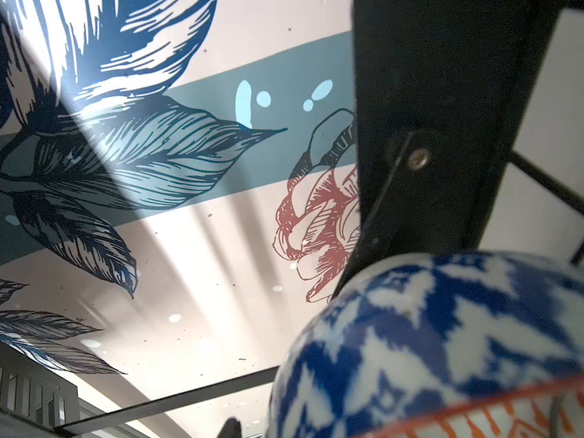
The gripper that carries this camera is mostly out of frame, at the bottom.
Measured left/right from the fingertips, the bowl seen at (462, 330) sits 31 mm right.
